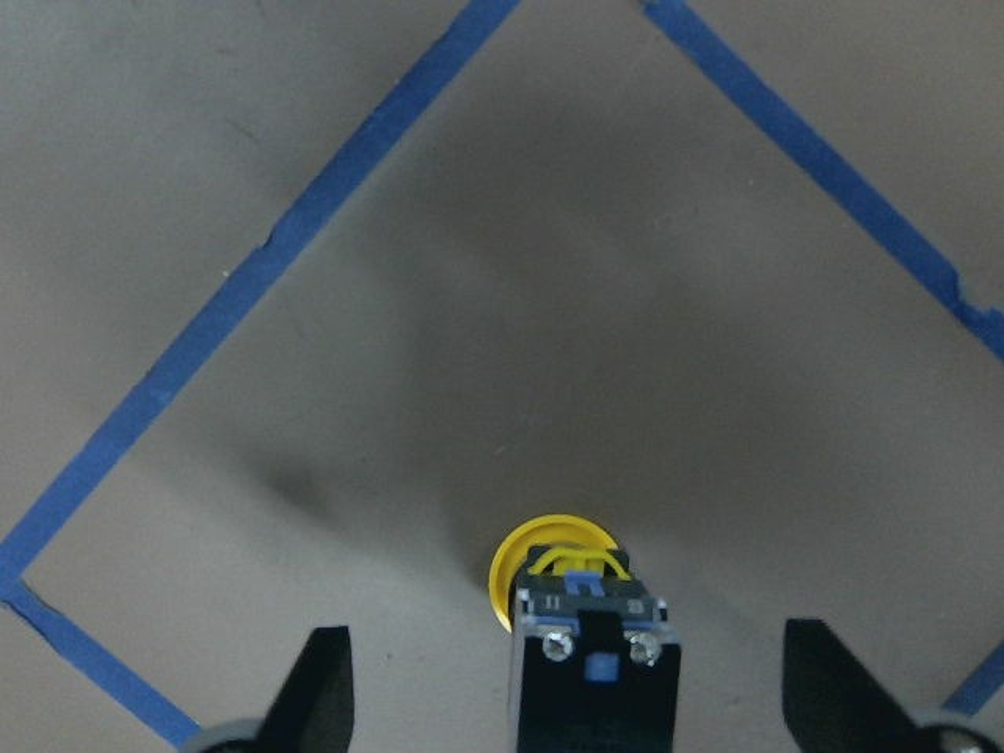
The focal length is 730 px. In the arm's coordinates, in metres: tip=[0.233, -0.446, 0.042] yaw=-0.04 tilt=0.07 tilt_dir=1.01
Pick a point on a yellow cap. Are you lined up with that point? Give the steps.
Yellow cap: at (549, 529)
Going straight down, the gripper lands at: (562, 640)
Offset right in the picture ≈ 0.000 m
Offset up in the picture ≈ 0.013 m
Picture right, in the arm's axes = (cos(yaw), sin(yaw)) = (cos(-0.04), sin(-0.04)) = (0.999, -0.040)
Picture up, in the arm's axes = (-sin(yaw), cos(yaw)) = (0.040, 0.999)
Move = offset right · picture right + offset up · picture up = 0.000 · (0.999, -0.040) + 0.013 · (0.040, 0.999) = (0.001, 0.013) m
Goal = tip + move = (0.233, -0.446) + (0.001, 0.013) = (0.234, -0.433) m
Distance to move = √(0.001² + 0.013²) = 0.013 m
Lined up (within 0.02 m)? 0.013 < 0.02, so yes
